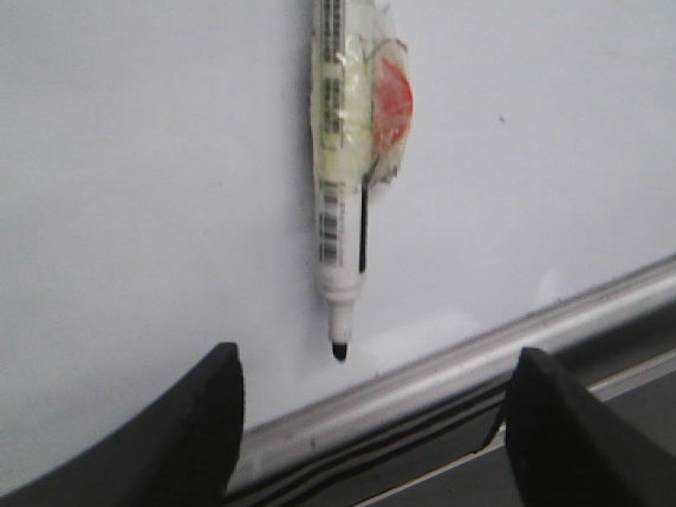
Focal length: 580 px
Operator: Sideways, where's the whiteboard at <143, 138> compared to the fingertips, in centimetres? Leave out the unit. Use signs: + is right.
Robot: -6
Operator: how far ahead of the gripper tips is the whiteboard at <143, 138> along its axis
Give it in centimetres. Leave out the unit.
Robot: 6
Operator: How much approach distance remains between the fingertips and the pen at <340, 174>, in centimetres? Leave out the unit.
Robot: 5
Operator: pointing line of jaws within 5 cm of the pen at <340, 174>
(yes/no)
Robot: yes
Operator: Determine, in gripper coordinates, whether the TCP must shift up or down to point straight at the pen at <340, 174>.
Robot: up
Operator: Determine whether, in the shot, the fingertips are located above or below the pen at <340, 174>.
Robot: below
